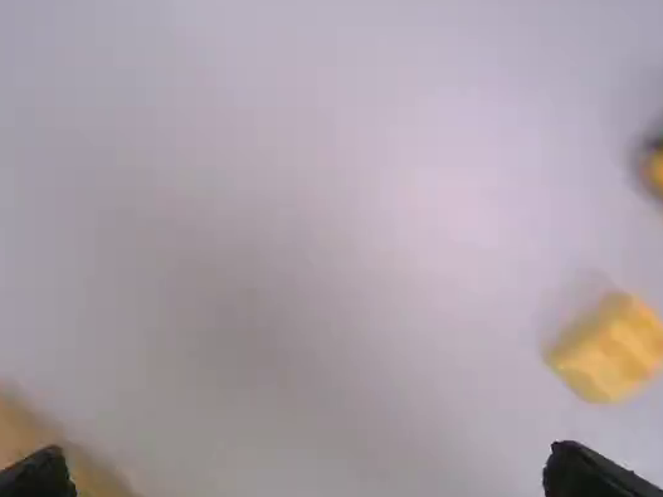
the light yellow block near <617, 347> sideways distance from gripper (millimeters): right 153
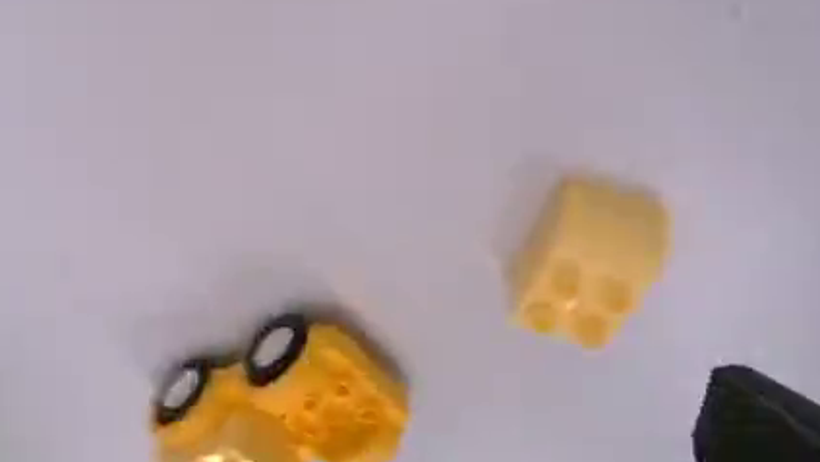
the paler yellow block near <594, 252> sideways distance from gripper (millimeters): right 74
